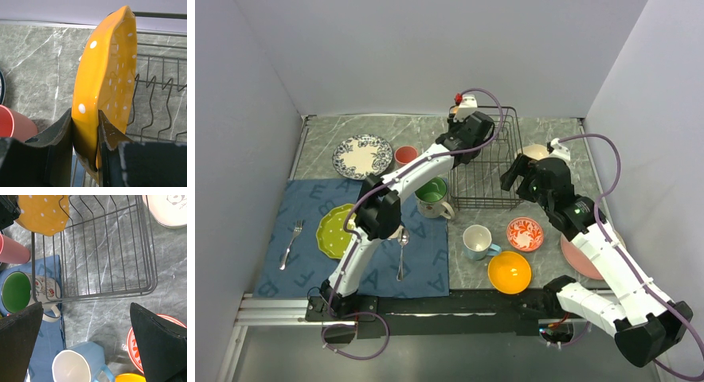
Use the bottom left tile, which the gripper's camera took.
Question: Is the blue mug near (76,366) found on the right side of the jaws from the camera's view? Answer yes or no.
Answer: no

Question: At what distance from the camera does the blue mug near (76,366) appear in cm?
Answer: 31.7

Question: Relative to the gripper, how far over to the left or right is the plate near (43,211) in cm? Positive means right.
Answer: -9.8

